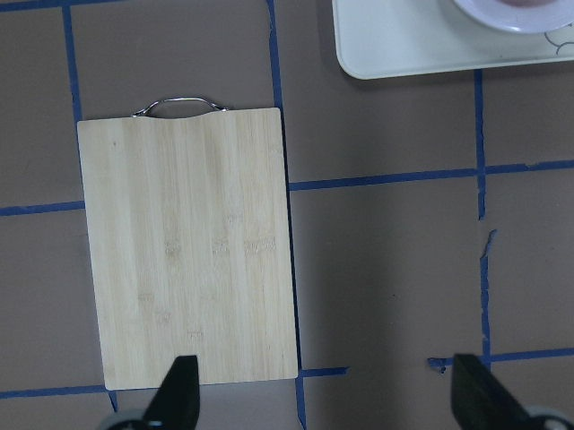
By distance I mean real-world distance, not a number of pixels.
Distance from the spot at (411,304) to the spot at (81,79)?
The distance is about 485 millimeters.
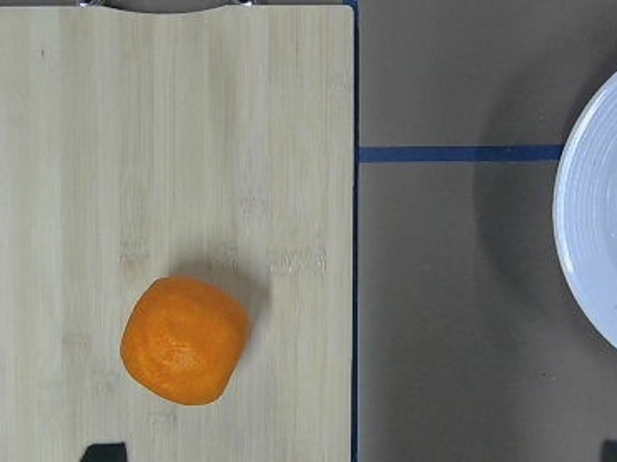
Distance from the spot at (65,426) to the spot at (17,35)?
The distance is about 258 millimeters.
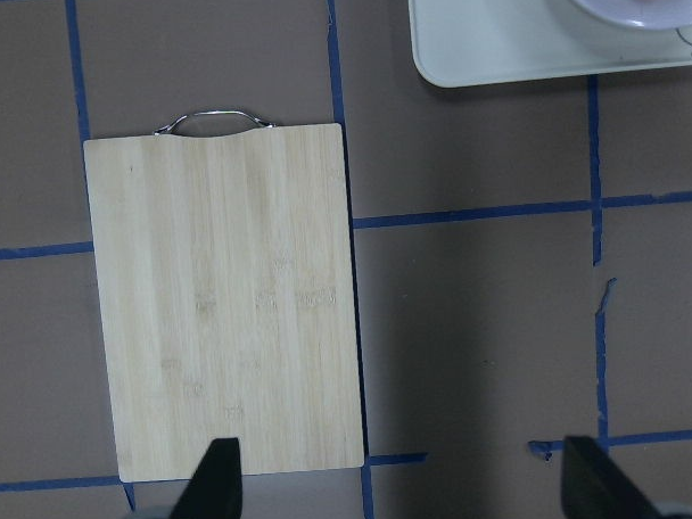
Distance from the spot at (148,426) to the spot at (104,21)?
The distance is about 387 millimeters.
